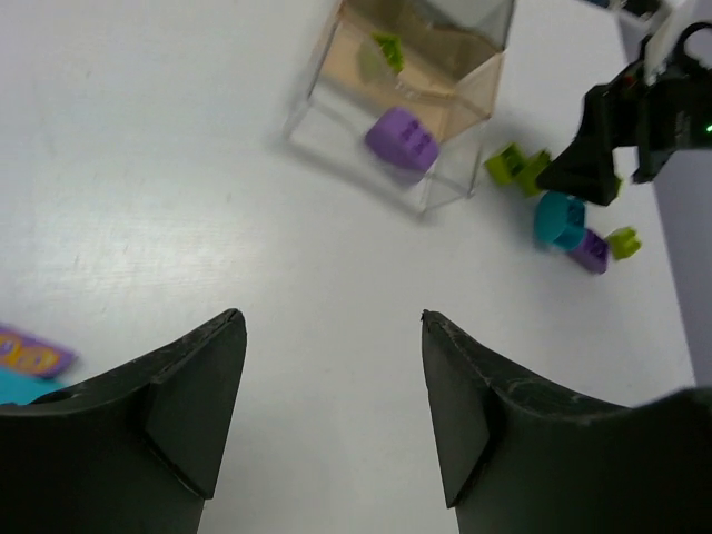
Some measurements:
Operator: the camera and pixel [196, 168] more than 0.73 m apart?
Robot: No.
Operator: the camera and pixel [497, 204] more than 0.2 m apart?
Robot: Yes.
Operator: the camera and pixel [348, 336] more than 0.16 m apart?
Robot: Yes.
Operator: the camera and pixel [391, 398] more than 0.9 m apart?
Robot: No.
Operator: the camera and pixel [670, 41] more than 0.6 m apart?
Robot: No.
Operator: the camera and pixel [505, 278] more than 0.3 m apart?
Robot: Yes.
